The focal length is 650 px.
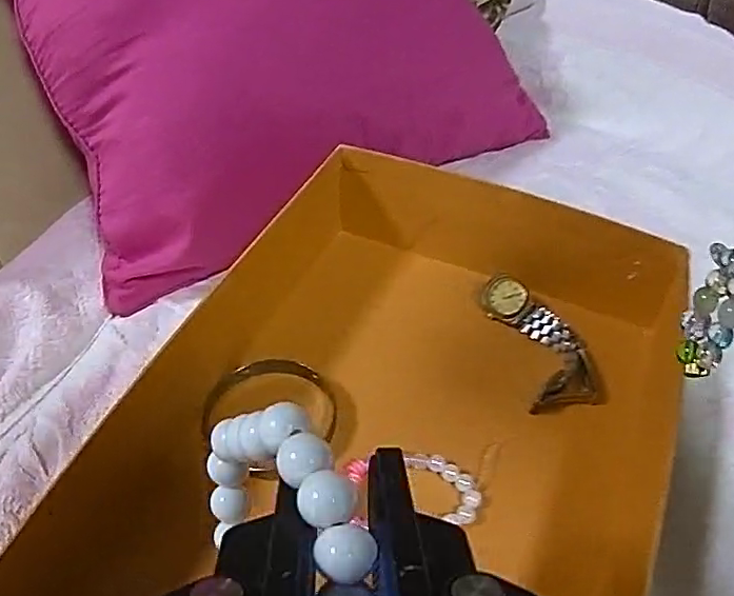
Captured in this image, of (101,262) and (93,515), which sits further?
(101,262)

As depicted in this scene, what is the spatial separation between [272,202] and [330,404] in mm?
124

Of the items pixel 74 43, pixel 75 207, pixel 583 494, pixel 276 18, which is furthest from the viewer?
pixel 75 207

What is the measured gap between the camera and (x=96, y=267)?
0.36m

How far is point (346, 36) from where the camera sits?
14.77 inches

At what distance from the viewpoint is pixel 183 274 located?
34.9cm

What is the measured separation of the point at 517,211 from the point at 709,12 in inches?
36.93

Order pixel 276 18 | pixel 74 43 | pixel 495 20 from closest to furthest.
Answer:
pixel 74 43, pixel 276 18, pixel 495 20

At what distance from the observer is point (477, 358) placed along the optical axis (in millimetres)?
323

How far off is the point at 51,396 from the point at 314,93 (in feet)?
0.72

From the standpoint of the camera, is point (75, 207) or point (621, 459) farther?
point (75, 207)

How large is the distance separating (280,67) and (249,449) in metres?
0.26

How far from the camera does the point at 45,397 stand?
29.9cm

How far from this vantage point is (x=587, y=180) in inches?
18.92

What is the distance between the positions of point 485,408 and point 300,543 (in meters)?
0.22

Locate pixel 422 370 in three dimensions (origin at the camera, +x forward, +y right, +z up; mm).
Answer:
(316, 27, -35)

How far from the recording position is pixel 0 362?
0.31 metres

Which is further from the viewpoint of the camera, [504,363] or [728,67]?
[728,67]

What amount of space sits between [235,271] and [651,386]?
20.5cm

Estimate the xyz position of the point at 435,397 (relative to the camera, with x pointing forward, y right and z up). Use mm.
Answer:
(304, 33, -47)

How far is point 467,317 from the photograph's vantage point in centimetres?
34.4

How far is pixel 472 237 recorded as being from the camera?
35.8cm

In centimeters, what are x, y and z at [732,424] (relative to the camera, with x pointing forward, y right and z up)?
(29.9, 19.4, -6.6)
